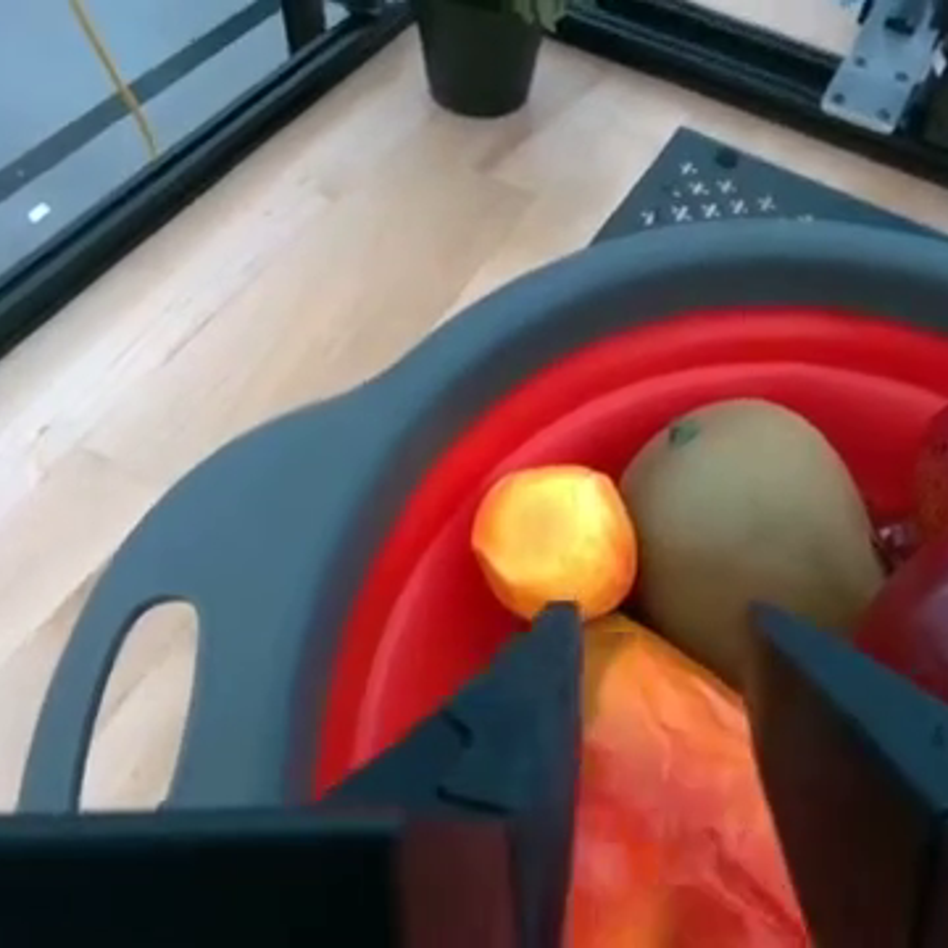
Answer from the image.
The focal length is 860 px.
What is the distance that the fingertips are from the small orange ball at (554, 538)?
(A) 35 millimeters (B) 11 millimeters (C) 6 millimeters (D) 20 millimeters
Answer:
A
